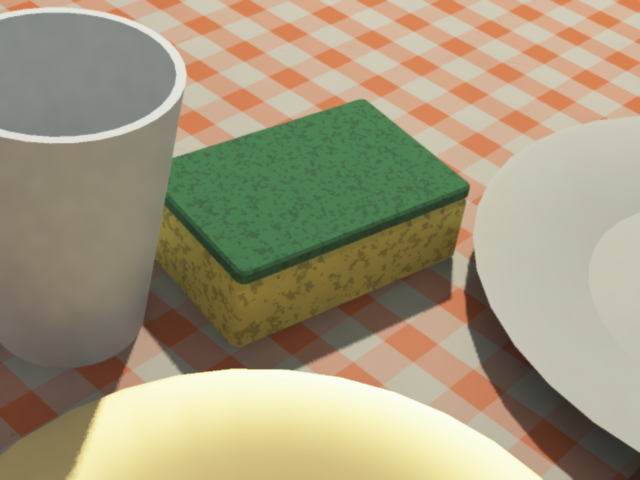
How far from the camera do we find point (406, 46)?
57.6cm

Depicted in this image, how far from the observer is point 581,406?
0.373m

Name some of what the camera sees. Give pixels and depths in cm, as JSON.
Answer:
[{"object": "cup", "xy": [83, 184], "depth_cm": 32.7}]

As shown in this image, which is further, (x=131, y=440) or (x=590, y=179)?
(x=590, y=179)

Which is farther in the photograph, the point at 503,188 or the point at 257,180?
the point at 503,188

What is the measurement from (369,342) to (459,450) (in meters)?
0.067

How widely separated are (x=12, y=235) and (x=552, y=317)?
0.191 m

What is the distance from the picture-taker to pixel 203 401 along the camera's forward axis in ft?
1.182

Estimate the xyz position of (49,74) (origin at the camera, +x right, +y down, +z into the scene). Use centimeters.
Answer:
(-8.9, -5.4, 37.8)

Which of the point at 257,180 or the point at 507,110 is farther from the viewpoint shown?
the point at 507,110

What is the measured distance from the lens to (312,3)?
1.967 ft

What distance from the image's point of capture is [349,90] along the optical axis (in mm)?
539

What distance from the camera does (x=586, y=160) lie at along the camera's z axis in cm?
49.1

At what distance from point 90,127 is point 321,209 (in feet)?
0.278

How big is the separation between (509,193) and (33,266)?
0.657ft

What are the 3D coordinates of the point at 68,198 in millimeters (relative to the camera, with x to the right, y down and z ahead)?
(-72, -12, 329)

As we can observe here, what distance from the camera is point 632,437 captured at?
0.366 m

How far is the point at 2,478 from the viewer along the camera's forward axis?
1.077ft
